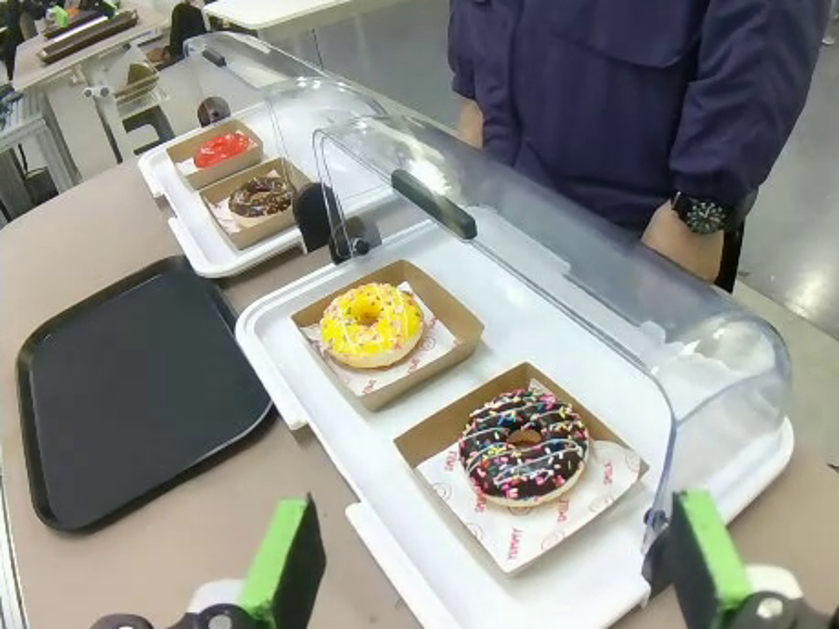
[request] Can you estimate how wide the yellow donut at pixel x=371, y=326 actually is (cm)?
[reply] About 9.2 centimetres
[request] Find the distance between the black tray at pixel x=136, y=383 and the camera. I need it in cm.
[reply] About 62.6 centimetres
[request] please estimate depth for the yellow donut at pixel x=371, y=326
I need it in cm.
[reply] About 57.1 centimetres
